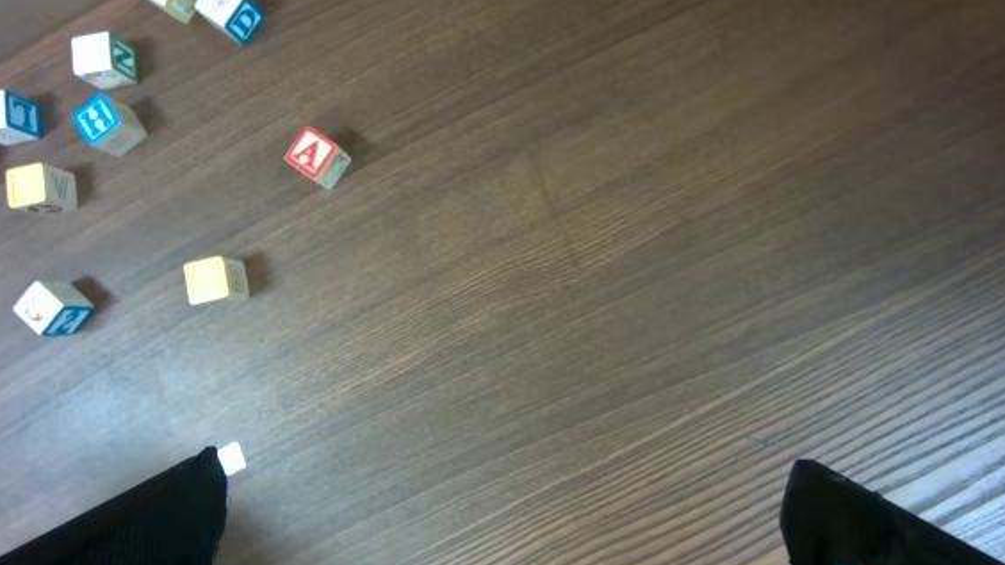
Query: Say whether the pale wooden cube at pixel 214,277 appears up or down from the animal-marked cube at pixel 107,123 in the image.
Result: down
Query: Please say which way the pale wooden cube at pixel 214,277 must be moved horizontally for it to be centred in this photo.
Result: right
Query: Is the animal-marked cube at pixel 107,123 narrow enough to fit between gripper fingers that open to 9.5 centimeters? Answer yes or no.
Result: yes
